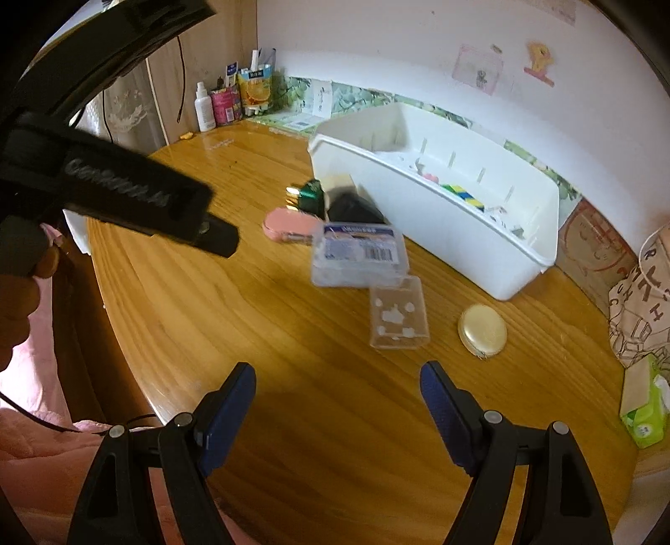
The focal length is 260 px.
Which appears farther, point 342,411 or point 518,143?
point 518,143

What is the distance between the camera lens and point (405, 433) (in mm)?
182

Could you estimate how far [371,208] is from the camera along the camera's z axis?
25.8cm

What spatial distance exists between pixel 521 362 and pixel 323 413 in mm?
205

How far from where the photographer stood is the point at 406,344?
22.1 cm

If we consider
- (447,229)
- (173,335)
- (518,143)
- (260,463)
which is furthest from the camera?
(518,143)

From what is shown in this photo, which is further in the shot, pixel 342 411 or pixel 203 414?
pixel 342 411

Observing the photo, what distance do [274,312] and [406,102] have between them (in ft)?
1.404

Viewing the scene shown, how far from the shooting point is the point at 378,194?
27.1 centimetres

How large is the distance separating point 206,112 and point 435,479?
758 mm

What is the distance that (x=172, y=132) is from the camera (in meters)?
0.433

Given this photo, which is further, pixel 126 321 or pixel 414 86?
pixel 414 86

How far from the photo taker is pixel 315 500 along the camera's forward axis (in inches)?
5.89

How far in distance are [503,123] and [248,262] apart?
1.401ft

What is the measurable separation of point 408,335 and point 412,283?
0.047 m

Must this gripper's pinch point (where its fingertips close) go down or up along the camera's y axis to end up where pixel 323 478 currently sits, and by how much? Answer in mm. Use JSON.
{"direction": "down", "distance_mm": 101}

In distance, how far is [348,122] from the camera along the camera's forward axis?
0.312 meters

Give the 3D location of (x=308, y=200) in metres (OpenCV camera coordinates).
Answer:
(-0.034, -0.107, 0.275)

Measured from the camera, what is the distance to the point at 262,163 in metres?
0.376

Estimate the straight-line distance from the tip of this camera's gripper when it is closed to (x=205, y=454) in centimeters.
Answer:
8.2

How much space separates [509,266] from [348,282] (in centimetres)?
15.8

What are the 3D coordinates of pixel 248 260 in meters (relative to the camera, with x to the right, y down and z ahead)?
(-0.097, -0.038, 0.264)

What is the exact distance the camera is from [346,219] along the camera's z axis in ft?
0.831

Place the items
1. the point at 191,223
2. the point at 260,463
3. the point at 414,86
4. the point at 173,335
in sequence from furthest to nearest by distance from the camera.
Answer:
the point at 414,86 > the point at 173,335 > the point at 260,463 > the point at 191,223

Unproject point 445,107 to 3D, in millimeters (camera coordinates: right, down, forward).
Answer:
(180, -320, 324)

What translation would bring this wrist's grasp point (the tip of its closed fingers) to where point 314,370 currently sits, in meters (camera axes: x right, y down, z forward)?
(-0.022, 0.025, 0.078)

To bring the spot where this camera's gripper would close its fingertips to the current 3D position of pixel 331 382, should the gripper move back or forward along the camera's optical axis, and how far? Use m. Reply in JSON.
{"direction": "forward", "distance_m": 0.073}
